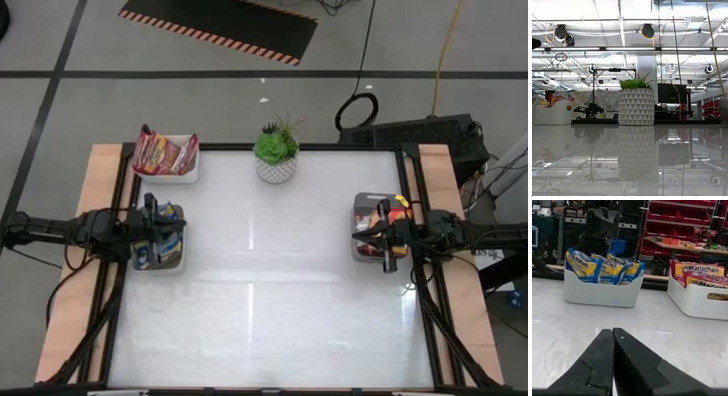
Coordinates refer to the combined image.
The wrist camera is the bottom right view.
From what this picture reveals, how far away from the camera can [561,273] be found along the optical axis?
721mm

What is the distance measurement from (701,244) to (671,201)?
1389 mm

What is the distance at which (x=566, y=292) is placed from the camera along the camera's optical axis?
0.57 meters

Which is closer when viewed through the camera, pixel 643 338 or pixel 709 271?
pixel 643 338

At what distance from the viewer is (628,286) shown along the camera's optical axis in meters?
0.58

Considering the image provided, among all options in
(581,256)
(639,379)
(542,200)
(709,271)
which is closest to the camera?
(639,379)

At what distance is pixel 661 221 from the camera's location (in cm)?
428.2

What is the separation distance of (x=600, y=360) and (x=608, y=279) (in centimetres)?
52.8

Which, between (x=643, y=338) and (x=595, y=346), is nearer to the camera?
(x=595, y=346)

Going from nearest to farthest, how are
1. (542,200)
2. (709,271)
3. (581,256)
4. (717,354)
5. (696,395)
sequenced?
(696,395) < (717,354) < (581,256) < (709,271) < (542,200)

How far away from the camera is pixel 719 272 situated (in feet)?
2.28

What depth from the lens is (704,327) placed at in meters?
0.58

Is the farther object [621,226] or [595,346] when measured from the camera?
[621,226]

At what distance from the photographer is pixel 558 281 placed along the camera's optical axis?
0.71m

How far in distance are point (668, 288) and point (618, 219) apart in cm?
28.6

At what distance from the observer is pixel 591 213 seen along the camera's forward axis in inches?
20.70

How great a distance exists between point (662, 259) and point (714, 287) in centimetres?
291.5

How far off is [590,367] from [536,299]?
0.54m

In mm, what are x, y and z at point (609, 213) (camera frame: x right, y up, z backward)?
(-48, 192, -548)

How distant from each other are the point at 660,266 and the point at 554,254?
1372 mm

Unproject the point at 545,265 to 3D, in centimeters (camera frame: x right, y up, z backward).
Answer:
(-25.8, 10.0, -71.0)

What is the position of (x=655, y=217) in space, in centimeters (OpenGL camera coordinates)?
(41.1, 137.9, -430.2)

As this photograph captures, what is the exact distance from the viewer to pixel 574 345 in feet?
1.34
